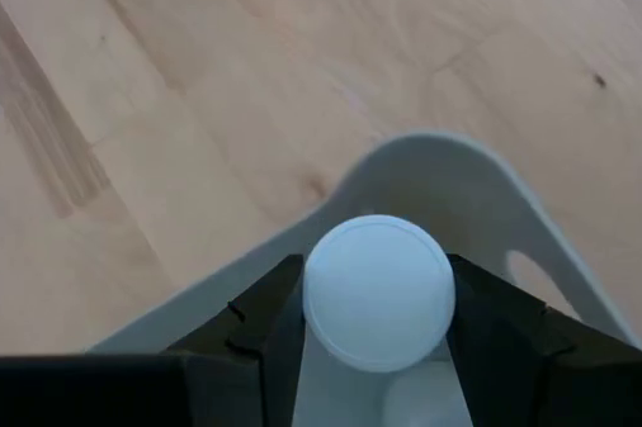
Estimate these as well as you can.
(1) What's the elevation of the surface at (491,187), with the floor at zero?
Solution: roughly 0.000 m
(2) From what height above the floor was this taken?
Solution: roughly 0.166 m
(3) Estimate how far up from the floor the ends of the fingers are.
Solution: roughly 0.055 m
